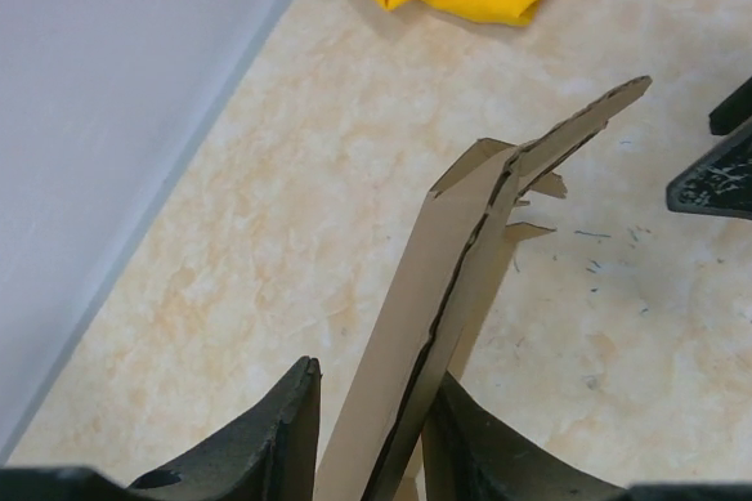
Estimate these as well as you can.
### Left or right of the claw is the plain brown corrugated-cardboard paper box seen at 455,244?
Right, judging by the image.

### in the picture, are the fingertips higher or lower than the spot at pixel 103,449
The fingertips are higher in the picture.

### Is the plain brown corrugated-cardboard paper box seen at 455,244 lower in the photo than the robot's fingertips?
No.

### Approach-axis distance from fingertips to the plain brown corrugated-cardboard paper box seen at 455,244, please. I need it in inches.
That'd be 0.4in.

